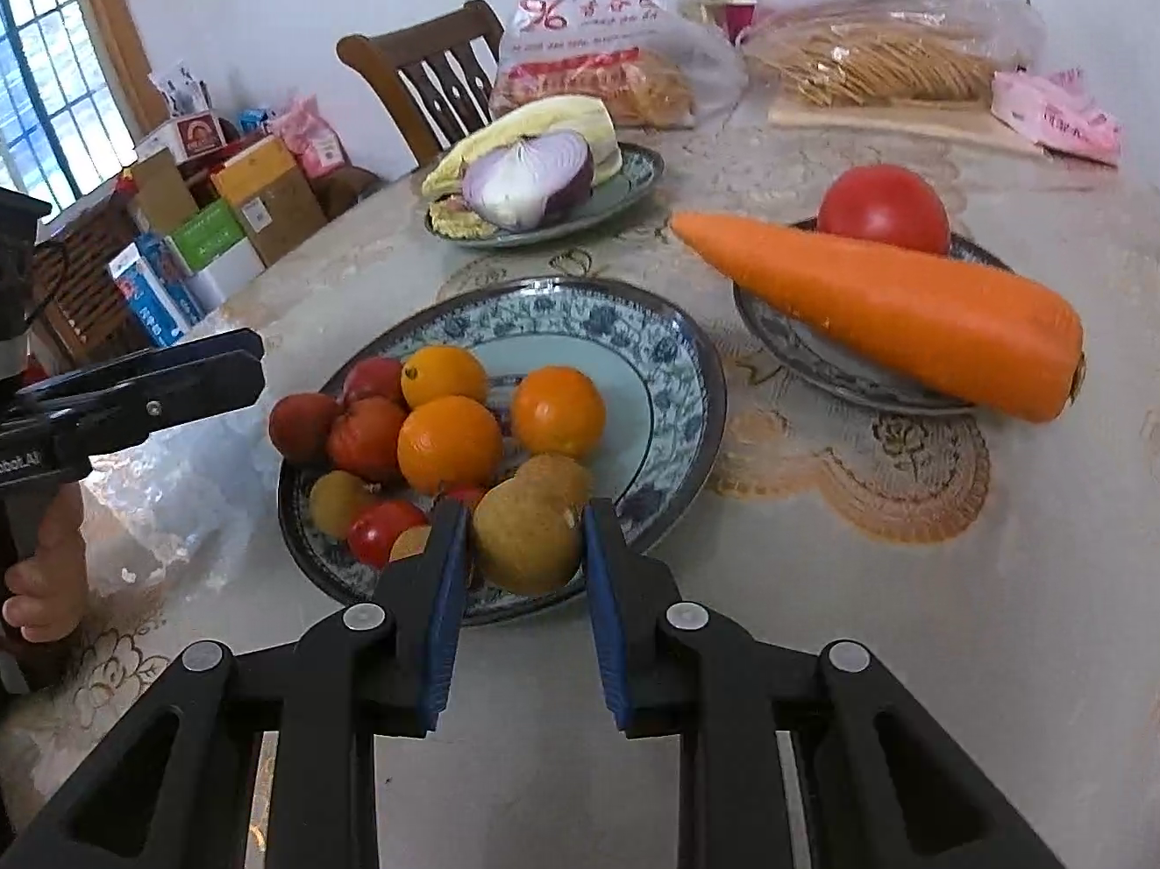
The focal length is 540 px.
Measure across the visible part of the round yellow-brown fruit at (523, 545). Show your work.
Physical size ≈ 2.4 cm
Endpoints: (502, 588), (550, 492)
Size in the image = √((550 − 502)² + (588 − 492)²) = 107 px
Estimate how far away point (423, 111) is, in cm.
79.8
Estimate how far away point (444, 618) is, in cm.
8.7
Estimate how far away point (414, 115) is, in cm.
74.2
